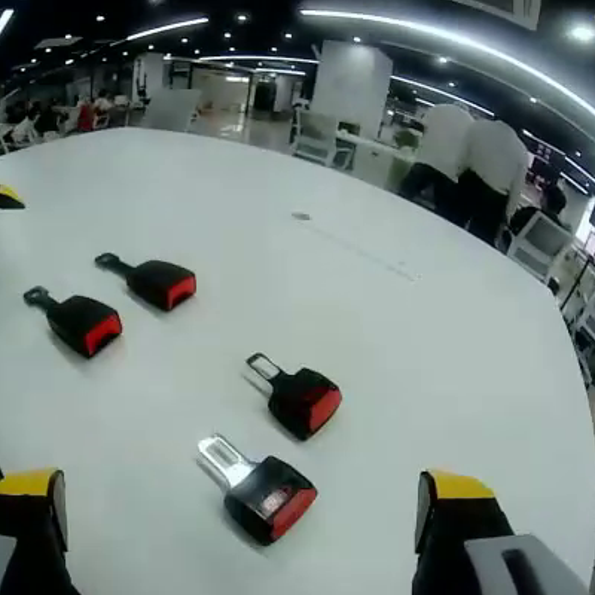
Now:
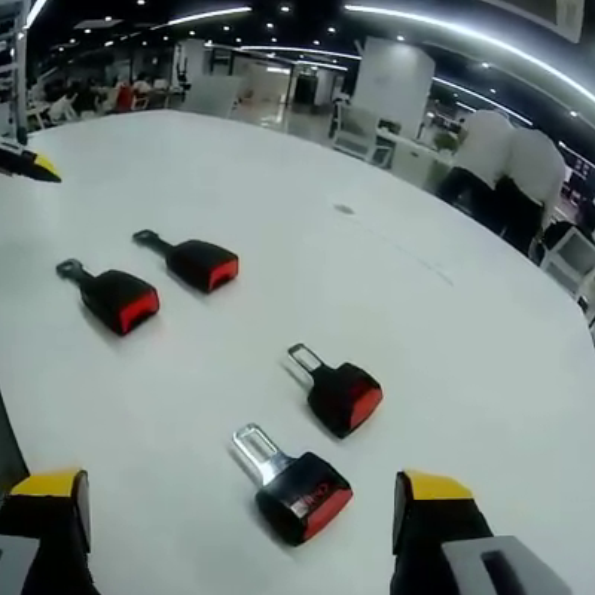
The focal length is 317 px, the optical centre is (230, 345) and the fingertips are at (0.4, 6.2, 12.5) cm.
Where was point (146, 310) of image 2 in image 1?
[110, 332]
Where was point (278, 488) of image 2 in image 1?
[244, 491]
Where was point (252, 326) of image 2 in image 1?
[211, 339]
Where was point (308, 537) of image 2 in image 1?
[276, 538]
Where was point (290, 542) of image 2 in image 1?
[261, 543]
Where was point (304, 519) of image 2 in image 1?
[269, 520]
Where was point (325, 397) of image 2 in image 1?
[284, 403]
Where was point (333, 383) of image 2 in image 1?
[292, 388]
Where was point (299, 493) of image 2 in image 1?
[264, 495]
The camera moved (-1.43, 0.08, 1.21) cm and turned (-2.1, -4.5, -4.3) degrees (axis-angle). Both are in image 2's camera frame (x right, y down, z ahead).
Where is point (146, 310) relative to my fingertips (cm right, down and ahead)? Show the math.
Match in image 1: (110, 332)
Lens distortion: small
Corrected for the turn = (110, 332) rotated by (2.1, 4.5, 4.3) degrees = (139, 313)
Shift in x = 139 − 146 = -7 px, too small to triangulate
Estimated depth ≈ 29.6 cm
Right of the camera ≈ -8.0 cm
Down from the camera ≈ -3.4 cm
From the fingertips = (right, down, depth) − fingertips = (-8.0, -3.4, 29.6) − (0.4, 6.2, 12.5) = (-8.4, -9.6, 17.1) cm
Would the fingertips close on that exact spot? no
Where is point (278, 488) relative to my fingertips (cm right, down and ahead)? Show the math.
Match in image 1: (244, 491)
Lens distortion: too large to triangulate
Estimated depth ≈ 18.9 cm
Right of the camera ≈ 3.2 cm
Down from the camera ≈ 9.3 cm
From the fingertips = (right, down, depth) − fingertips = (3.2, 9.3, 18.9) − (0.4, 6.2, 12.5) = (2.8, 3.1, 6.4) cm
Would the fingertips close on that exact spot? no
